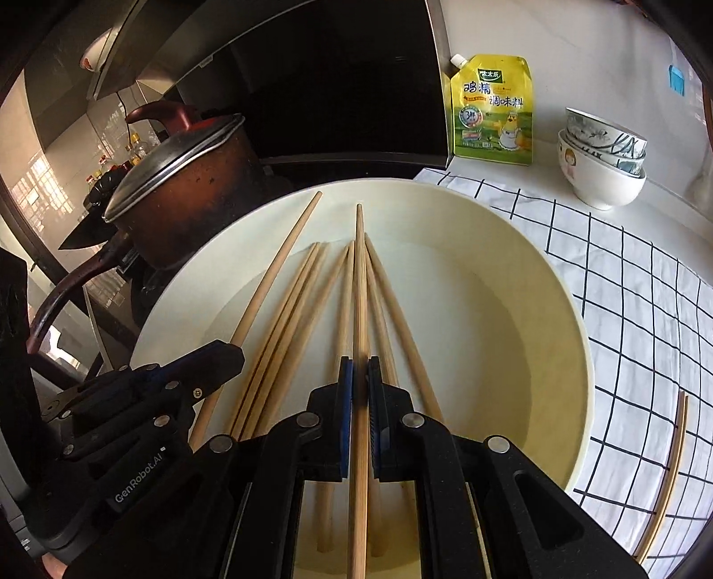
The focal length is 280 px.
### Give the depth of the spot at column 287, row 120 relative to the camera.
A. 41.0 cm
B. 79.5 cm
A

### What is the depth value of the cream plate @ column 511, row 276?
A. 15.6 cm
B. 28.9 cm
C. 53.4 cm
A

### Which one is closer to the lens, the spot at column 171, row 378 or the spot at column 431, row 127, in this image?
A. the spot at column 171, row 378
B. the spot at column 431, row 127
A

